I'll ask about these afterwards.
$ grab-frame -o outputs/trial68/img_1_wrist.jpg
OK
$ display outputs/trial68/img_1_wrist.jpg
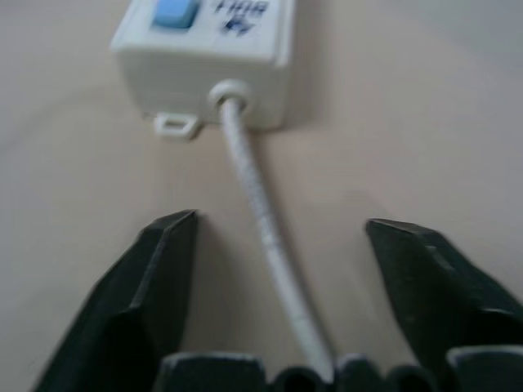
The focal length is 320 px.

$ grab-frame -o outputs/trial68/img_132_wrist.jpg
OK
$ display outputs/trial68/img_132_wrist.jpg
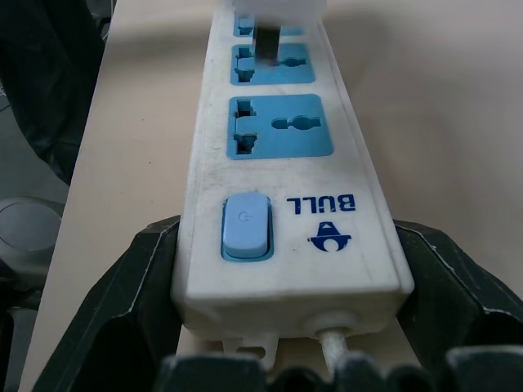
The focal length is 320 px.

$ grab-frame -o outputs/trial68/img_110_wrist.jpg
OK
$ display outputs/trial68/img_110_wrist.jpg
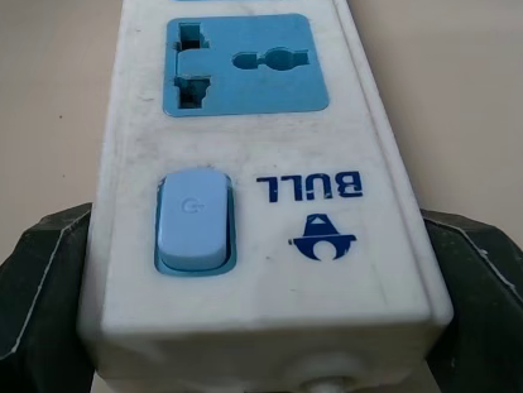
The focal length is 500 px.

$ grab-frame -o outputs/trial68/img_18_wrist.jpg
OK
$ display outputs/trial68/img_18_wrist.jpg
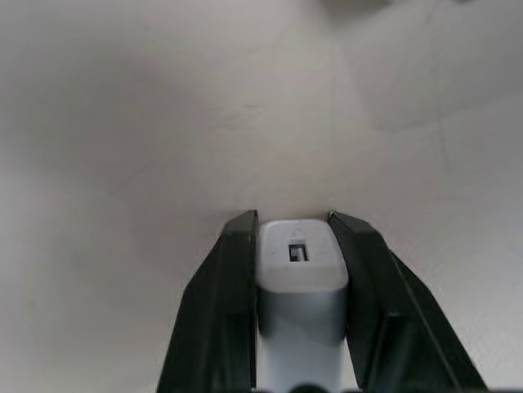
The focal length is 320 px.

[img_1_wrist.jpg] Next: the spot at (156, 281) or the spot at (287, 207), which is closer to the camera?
the spot at (156, 281)
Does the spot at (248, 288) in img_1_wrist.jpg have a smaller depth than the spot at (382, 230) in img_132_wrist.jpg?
no
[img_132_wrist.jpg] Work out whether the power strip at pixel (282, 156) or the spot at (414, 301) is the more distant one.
the power strip at pixel (282, 156)
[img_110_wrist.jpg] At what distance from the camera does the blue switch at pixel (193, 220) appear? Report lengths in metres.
0.075 meters
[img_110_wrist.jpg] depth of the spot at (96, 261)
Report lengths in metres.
0.074 meters
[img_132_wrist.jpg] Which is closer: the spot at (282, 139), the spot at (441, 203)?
the spot at (282, 139)
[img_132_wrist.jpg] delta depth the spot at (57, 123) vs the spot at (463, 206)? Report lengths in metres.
0.707 meters
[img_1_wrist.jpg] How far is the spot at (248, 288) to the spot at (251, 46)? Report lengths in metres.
0.085 meters
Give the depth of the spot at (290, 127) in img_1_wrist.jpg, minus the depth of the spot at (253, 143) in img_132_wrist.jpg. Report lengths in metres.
0.040 meters
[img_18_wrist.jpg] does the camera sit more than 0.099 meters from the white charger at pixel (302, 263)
no
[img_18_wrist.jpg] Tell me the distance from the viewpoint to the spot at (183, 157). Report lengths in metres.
0.097 meters
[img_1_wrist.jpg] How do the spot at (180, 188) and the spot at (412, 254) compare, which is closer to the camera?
the spot at (412, 254)
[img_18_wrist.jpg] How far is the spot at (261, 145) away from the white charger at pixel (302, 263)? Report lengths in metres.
0.037 meters
